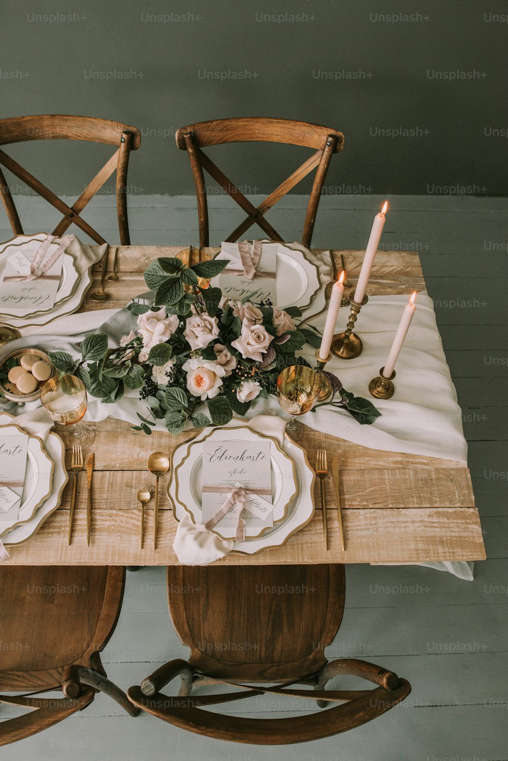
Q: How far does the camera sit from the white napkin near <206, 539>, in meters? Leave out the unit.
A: 1.23
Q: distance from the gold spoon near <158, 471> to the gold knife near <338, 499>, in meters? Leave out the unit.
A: 0.37
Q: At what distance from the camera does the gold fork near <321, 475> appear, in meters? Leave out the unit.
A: 1.32
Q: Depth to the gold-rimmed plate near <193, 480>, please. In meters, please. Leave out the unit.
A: 1.29
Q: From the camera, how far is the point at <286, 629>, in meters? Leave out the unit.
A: 1.41
